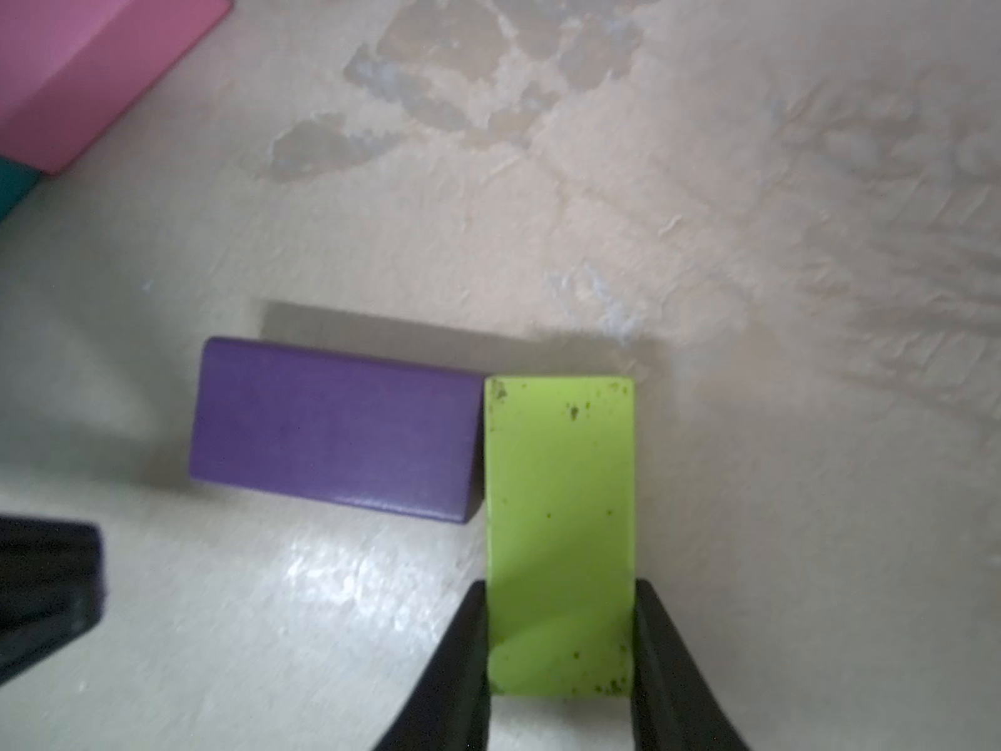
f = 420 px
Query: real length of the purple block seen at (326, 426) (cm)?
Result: About 6.2 cm
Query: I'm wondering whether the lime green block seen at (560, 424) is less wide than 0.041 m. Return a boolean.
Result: True
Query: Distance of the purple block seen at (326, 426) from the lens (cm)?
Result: About 8.8 cm
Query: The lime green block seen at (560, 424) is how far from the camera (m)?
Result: About 0.087 m
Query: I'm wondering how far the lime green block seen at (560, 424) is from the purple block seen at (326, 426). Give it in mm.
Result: About 49 mm
